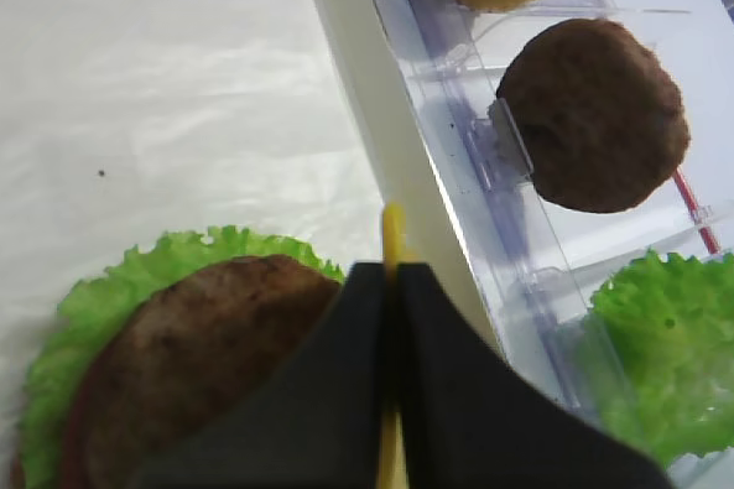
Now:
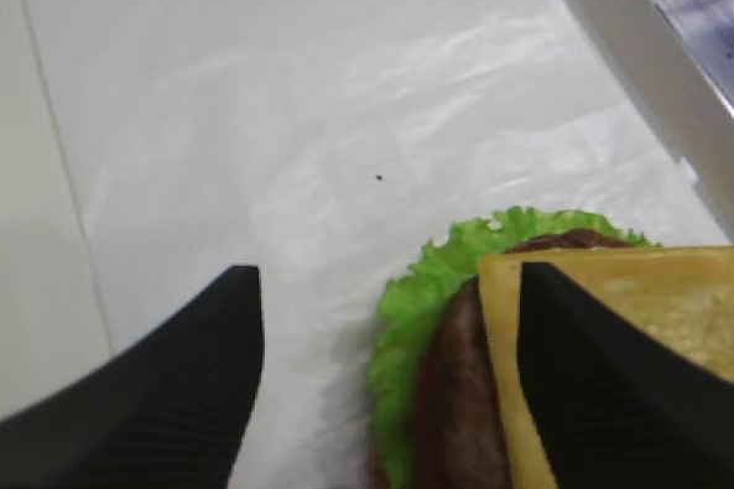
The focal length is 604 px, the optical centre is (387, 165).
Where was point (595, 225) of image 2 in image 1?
[300, 253]
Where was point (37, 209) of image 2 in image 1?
out of view
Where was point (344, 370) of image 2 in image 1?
[9, 366]
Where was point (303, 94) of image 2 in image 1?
[35, 70]
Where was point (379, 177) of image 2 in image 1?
[101, 173]
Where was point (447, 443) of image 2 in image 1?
[93, 445]
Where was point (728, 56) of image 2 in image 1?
[451, 126]
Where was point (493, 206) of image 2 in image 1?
[211, 221]
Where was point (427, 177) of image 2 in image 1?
[154, 182]
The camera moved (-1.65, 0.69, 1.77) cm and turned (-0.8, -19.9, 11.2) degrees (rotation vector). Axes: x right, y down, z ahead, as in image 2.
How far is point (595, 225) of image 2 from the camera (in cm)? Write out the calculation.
Match in image 1: (300, 253)
Lens distortion: small
With the camera's turn undone = (300, 253) rotated by (0.8, 19.9, -11.2) degrees = (529, 240)
Shift in x = 529 - 595 = -66 px
Pixels from centre = 529 - 387 = 142 px
Depth = (focal length * move right - pixels from centre * move ahead) / shift = (604 * (-1.65) - 142 * 1.77) / (-66) = (-996.6 - 251.34) / (-66) = -1247.94 / (-66) = 18.9 cm
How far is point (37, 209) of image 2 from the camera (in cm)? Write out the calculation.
Match in image 1: out of view, so can't triangulate
Depth ~ 19.3 cm
